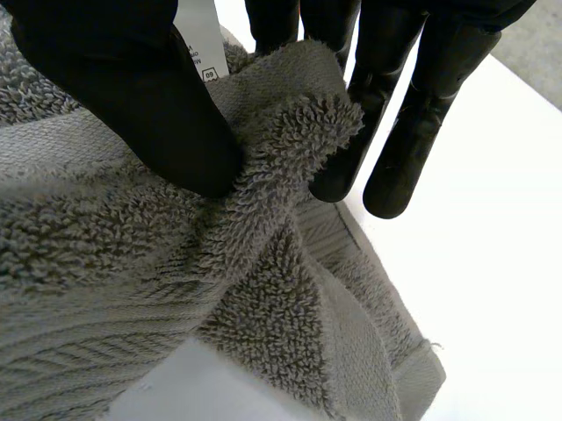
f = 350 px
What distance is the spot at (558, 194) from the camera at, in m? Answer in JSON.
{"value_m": 0.412}
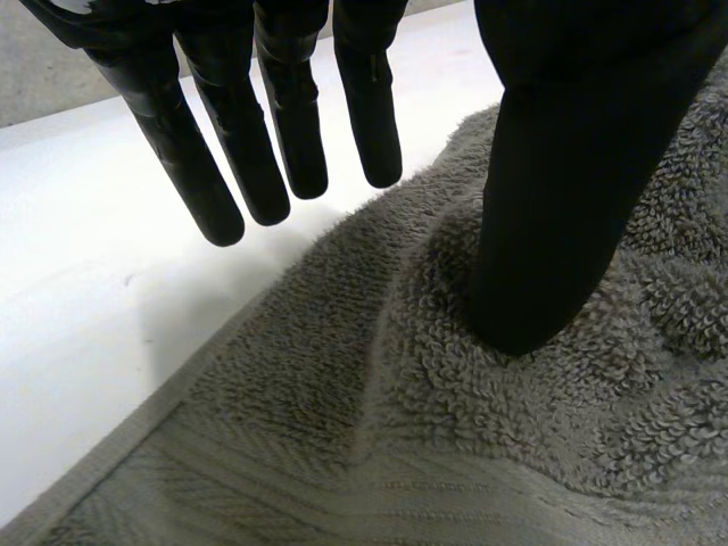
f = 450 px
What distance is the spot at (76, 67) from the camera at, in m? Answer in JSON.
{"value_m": 0.562}
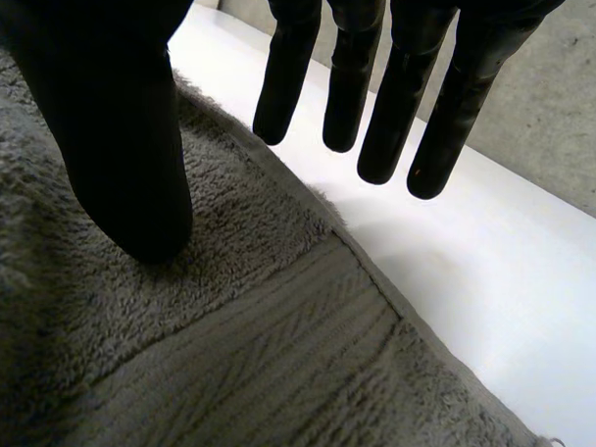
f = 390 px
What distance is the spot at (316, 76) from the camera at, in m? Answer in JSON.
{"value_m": 0.536}
